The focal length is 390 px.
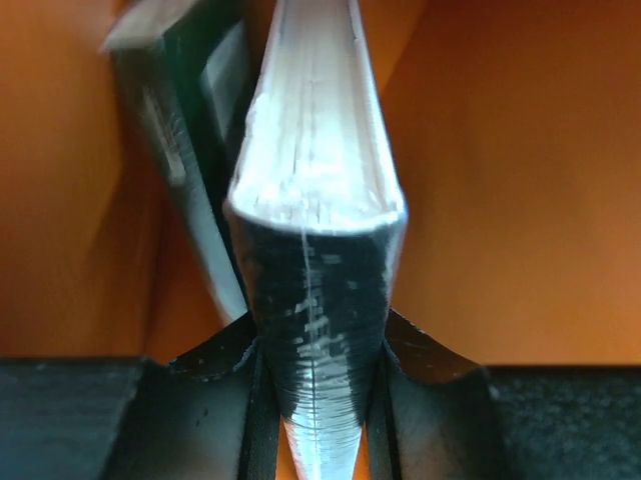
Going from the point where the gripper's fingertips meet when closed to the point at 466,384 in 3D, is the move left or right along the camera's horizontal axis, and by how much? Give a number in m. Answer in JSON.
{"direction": "right", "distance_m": 0.016}

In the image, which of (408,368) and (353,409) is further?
(353,409)

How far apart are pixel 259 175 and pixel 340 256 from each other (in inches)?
0.75

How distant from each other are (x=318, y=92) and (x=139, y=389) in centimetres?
6.5

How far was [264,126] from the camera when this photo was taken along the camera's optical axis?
7.4 centimetres

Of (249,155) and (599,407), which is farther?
(249,155)

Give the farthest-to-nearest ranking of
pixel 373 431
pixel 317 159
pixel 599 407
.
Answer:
pixel 373 431 > pixel 317 159 > pixel 599 407

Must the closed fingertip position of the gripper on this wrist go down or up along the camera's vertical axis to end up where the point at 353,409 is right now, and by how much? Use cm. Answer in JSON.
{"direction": "down", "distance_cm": 2.6}

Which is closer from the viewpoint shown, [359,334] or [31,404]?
[31,404]

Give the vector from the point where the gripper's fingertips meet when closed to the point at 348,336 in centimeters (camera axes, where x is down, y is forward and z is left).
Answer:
(0.1, -7.0, -0.6)

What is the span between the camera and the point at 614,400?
0.032m

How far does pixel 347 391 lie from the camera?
0.314ft

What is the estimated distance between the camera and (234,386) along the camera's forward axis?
2.55 inches

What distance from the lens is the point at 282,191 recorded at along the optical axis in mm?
64

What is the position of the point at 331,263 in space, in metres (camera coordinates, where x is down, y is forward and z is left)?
(0.004, 0.065, -0.001)

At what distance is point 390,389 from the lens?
2.73 inches

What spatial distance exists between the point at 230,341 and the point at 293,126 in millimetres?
51

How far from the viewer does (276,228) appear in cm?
6.0

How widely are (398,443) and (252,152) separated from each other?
55 millimetres

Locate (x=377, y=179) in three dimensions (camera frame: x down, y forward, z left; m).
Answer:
(-0.011, 0.067, -0.009)

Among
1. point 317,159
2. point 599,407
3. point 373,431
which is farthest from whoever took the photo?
point 373,431

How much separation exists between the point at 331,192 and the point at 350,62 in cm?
4.0

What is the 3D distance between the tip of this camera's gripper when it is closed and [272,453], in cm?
6.2

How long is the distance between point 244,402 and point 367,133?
5.4 centimetres

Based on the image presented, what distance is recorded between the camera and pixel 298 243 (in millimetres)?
62

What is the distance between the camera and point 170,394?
42 mm

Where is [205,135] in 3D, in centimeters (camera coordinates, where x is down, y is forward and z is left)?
(-2.9, 10.5, 3.2)
